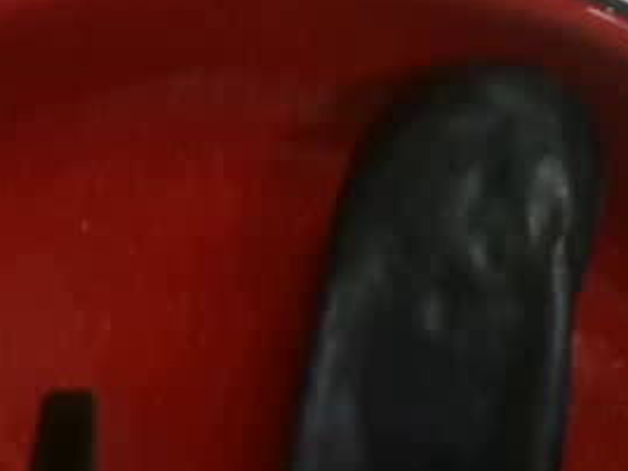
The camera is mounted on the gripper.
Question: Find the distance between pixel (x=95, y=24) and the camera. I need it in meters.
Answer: 0.243

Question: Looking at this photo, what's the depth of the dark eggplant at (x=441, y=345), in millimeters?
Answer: 209

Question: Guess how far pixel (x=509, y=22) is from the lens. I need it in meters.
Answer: 0.235

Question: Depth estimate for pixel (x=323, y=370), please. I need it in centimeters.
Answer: 20.9

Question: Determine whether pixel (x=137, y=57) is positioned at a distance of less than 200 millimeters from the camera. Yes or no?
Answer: No.

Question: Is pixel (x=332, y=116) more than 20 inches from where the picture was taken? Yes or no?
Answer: No.

